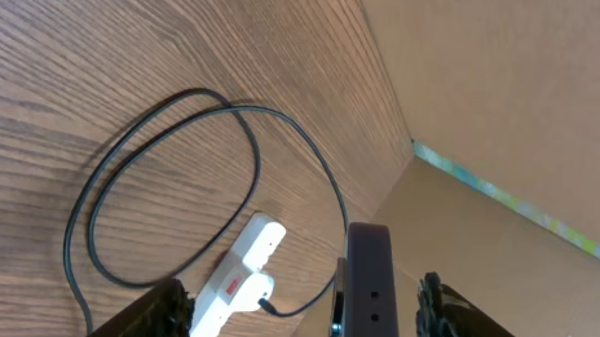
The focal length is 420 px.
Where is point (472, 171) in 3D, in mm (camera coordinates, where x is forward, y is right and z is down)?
(741, 308, 4)

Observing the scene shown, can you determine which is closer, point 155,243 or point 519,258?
point 155,243

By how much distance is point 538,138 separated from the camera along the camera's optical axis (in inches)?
19.05

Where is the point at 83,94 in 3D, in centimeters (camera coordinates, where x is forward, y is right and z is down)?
(27.2, -14.0, -4.8)

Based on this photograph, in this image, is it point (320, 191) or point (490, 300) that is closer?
point (320, 191)

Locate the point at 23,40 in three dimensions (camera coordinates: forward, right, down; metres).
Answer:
(0.230, -0.152, -0.070)

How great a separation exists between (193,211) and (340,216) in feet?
1.183

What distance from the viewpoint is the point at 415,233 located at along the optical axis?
81.8cm

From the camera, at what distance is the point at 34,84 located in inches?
9.71

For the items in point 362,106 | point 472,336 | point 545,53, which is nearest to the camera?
point 472,336

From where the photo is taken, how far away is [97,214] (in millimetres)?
331

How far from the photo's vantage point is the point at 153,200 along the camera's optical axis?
0.368 metres

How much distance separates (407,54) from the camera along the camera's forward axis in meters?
0.500

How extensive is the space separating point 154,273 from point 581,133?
45.0 centimetres

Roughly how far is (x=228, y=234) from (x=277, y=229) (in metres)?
0.062

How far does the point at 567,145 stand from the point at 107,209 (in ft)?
1.527

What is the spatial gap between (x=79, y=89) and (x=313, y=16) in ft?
0.746

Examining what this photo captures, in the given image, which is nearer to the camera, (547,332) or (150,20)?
(150,20)

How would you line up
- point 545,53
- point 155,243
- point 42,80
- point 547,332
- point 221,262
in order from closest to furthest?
point 42,80, point 545,53, point 155,243, point 221,262, point 547,332

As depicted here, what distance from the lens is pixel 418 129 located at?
733 millimetres

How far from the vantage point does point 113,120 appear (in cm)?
29.8

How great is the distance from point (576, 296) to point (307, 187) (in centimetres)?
49.8

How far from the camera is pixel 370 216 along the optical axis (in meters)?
0.847
